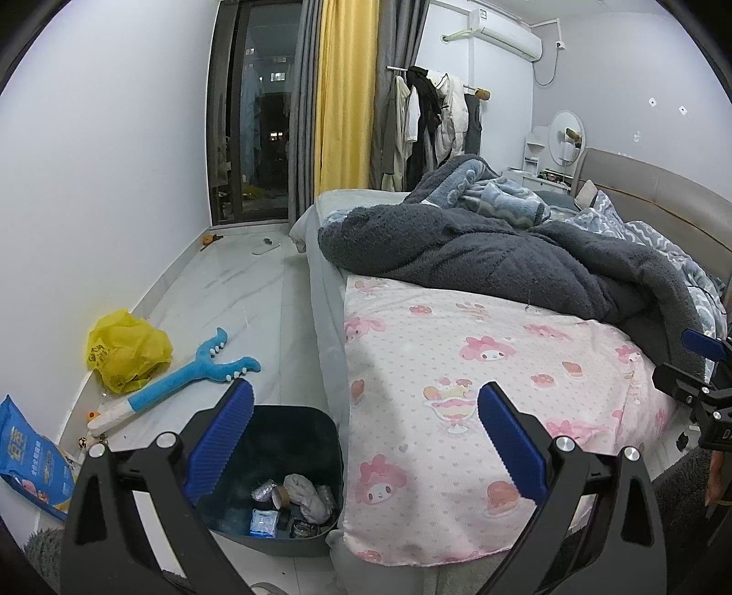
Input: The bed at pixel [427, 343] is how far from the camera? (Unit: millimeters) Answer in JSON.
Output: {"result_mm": 316}
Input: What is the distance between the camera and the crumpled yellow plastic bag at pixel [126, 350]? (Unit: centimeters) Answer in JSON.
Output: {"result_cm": 66.4}
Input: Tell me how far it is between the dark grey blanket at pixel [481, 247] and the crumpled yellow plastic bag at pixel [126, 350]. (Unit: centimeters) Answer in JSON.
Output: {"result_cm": 102.6}
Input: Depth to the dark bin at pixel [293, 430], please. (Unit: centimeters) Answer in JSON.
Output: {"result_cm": 44.7}
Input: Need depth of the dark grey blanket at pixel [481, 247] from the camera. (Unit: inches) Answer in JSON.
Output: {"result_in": 17.2}
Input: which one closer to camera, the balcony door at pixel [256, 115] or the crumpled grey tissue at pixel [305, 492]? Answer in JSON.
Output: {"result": "crumpled grey tissue"}
